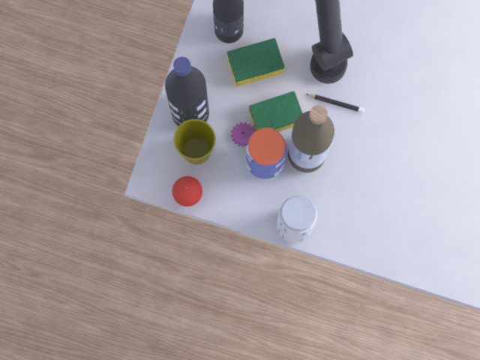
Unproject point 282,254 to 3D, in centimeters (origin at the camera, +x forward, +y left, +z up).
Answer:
(284.2, -12.3, -21.7)

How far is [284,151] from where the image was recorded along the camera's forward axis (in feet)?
5.987

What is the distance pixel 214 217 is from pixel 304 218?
0.725 feet

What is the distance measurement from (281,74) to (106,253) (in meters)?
1.068

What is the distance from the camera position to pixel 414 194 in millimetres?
1936

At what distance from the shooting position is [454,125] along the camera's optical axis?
1.965 meters

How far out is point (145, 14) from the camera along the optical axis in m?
2.993

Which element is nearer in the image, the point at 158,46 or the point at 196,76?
the point at 196,76

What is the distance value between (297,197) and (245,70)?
311mm

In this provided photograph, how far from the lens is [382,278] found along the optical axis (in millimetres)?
1912

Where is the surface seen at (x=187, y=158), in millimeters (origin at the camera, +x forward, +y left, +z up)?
(1854, 99, 41)

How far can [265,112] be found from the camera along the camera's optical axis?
1936 mm

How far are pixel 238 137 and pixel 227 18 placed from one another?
0.241 m

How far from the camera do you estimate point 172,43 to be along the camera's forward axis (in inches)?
117.10

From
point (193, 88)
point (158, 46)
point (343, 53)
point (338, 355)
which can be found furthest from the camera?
point (158, 46)

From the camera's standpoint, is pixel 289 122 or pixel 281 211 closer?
pixel 281 211

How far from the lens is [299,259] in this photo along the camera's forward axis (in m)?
2.839
